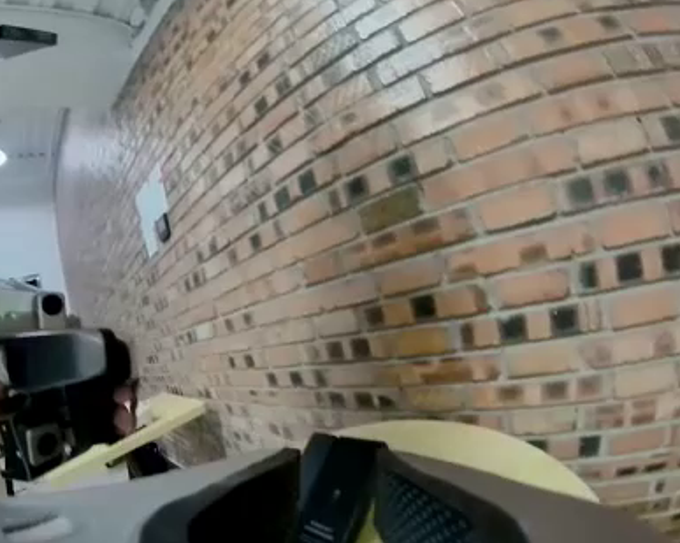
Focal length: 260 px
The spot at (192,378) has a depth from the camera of 0.987m.
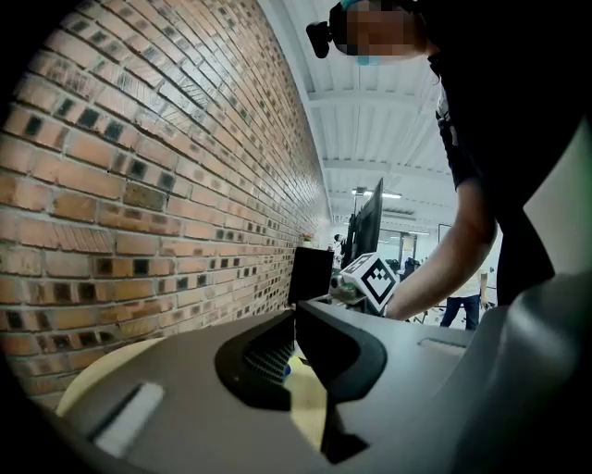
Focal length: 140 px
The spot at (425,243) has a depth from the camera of 4.657m.
